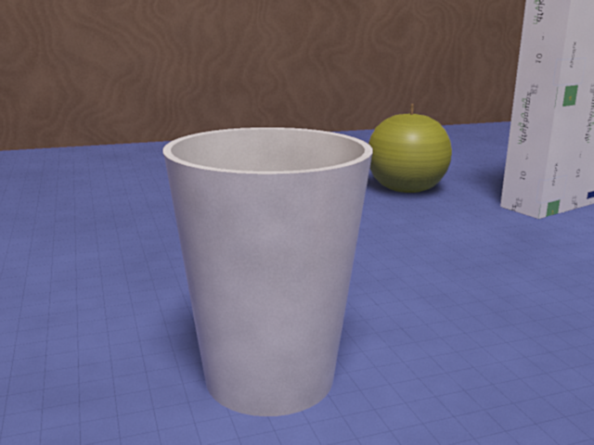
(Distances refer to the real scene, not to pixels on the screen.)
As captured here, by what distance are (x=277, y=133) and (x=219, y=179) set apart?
8.3 cm

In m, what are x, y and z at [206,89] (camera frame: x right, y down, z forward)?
(-0.118, -0.174, 0.812)

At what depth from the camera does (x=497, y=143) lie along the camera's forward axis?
2.713 ft

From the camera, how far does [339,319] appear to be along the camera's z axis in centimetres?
27.5

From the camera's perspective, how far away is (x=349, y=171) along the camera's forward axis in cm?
23.9

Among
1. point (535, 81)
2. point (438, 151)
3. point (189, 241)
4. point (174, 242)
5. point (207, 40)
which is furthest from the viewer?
point (207, 40)

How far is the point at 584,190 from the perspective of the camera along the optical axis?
55.9 centimetres

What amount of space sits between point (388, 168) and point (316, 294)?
0.337 m

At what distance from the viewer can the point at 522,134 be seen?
0.529m

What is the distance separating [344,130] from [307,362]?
25.96 inches

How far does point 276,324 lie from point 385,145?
1.142ft

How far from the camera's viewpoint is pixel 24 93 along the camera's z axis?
743mm

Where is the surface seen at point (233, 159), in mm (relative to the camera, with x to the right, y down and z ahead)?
(-31, -30, 303)

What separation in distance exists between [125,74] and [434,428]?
25.04 inches

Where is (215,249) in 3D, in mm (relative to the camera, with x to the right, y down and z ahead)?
(-32, 11, 243)

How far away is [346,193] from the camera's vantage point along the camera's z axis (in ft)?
0.795

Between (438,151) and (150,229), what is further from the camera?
(438,151)

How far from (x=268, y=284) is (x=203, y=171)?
0.167ft

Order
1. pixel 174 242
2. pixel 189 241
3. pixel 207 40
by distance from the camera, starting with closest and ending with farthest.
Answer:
pixel 189 241 < pixel 174 242 < pixel 207 40

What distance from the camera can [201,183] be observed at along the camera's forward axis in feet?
0.764

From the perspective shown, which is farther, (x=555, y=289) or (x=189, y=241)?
(x=555, y=289)

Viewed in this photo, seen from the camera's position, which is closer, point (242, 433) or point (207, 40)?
point (242, 433)

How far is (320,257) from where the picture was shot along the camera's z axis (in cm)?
24.7
